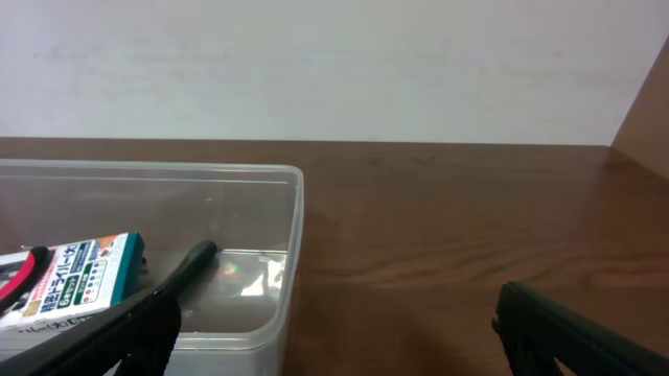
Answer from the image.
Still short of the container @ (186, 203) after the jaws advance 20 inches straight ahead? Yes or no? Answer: no
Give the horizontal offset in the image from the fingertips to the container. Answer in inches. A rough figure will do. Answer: left 6
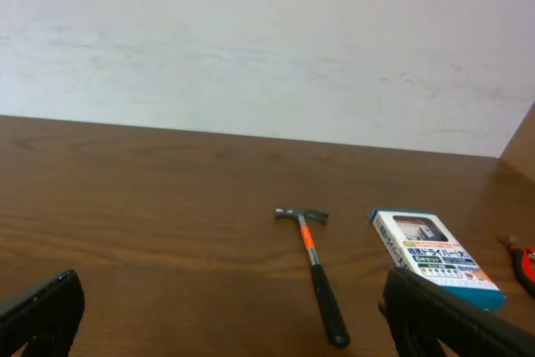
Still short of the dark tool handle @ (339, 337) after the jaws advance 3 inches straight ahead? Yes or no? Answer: yes
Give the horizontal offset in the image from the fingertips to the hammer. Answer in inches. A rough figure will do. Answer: right 4
